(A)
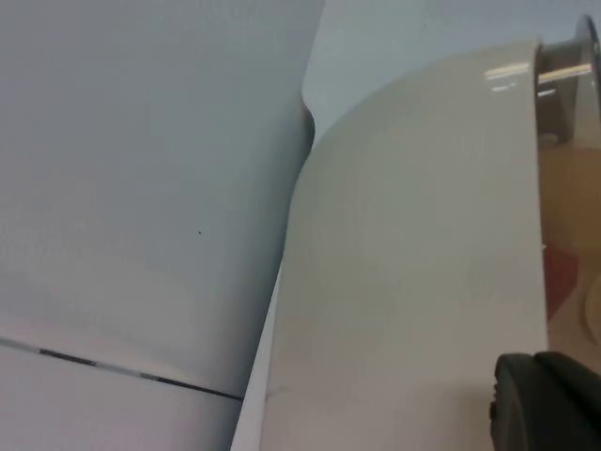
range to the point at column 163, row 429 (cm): 42
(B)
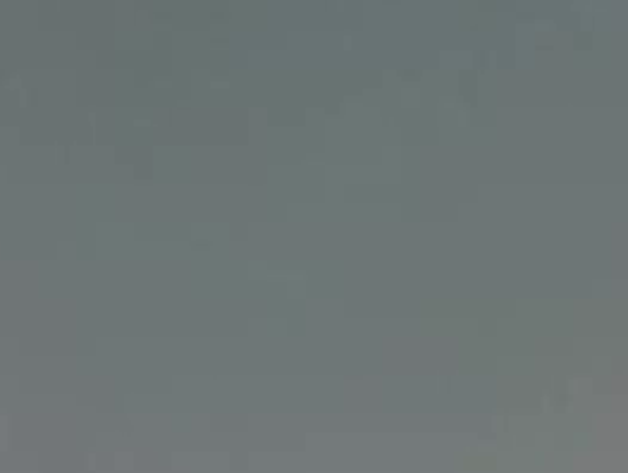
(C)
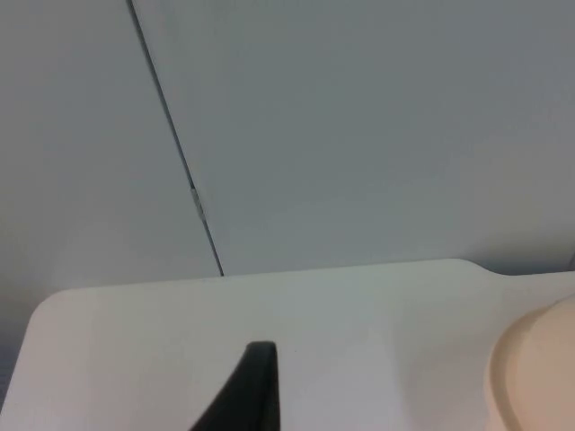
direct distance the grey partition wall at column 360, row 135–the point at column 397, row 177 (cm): 7
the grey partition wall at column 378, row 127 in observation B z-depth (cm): 44
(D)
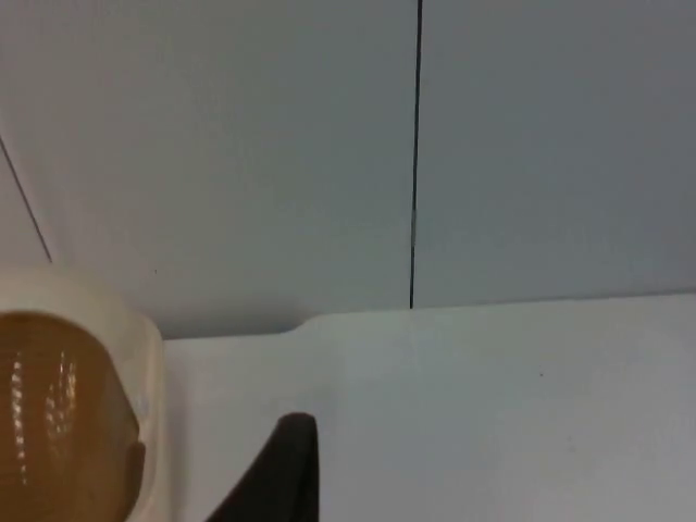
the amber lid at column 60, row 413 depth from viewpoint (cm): 48
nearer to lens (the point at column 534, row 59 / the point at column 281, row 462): point at column 281, row 462
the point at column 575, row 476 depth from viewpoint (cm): 60
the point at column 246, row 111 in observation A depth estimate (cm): 48
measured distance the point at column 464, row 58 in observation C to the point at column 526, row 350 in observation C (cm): 22
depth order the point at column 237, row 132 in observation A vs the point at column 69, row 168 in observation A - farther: point at column 237, row 132 in observation A
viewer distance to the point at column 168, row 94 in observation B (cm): 43
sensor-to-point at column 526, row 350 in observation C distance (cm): 37
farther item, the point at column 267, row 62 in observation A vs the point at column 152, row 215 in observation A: point at column 267, row 62 in observation A
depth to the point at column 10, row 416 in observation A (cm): 31
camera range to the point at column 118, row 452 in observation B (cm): 52
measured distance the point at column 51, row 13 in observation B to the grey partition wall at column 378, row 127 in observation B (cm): 10
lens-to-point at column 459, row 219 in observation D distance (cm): 71
